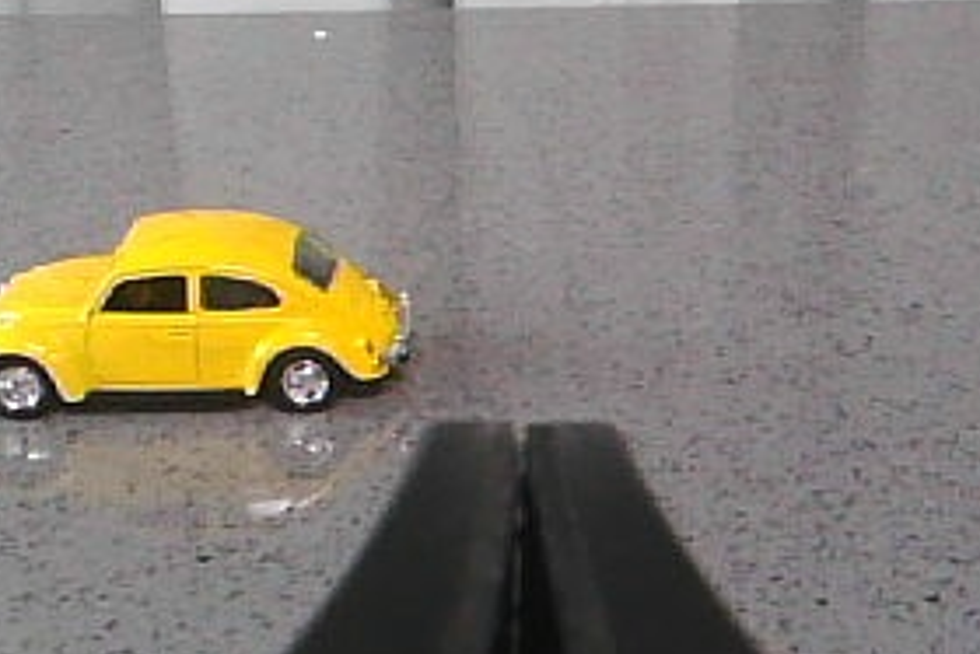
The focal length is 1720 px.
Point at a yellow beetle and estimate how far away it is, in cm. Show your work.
Position in the image: (208, 302)
Edge pixels: (178, 215), (180, 389)
Span in the image = sqrt((180 - 178)^2 + (389 - 215)^2) = 174 px
True span ≈ 4.3 cm
Depth = focal length * true span / span in the image = 1720 * 4.3 / 174 = 42.5 cm
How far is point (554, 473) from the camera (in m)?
0.106
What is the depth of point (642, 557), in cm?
9.3
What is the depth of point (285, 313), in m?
0.412
